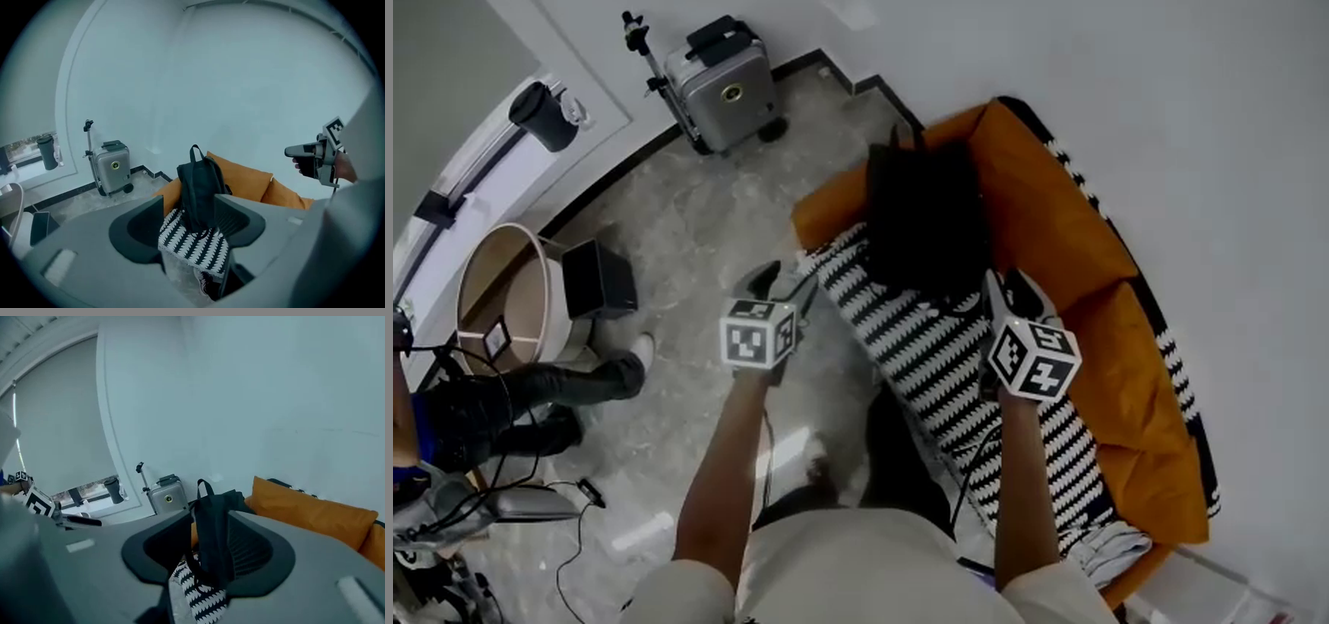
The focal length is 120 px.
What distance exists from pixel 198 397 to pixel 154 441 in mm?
685

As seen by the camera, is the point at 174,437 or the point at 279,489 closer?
the point at 279,489

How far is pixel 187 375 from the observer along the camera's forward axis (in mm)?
1076

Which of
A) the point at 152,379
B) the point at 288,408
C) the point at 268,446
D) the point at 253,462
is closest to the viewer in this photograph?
the point at 288,408

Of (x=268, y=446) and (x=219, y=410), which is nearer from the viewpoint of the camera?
(x=268, y=446)

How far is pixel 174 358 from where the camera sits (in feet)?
3.22

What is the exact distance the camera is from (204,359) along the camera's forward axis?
80.3cm

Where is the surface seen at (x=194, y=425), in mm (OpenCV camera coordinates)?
(9, -513, 1271)

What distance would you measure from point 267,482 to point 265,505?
12.4cm

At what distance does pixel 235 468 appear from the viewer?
98.1 centimetres

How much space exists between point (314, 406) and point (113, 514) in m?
2.01

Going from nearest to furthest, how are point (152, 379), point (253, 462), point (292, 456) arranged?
point (292, 456)
point (253, 462)
point (152, 379)

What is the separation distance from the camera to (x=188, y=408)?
1202 millimetres

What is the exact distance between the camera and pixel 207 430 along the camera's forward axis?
1.25 m

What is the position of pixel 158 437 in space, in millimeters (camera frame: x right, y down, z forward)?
(-380, -339, 1227)

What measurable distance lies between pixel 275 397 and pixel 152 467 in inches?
50.28

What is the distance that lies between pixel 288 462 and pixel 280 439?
0.424 ft

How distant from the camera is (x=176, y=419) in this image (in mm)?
1210

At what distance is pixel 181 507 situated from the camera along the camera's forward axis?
121.1cm

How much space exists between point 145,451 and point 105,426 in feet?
1.68

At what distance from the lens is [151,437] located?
1.21 metres

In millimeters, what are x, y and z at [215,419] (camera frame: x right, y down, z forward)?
(209, -482, 1011)
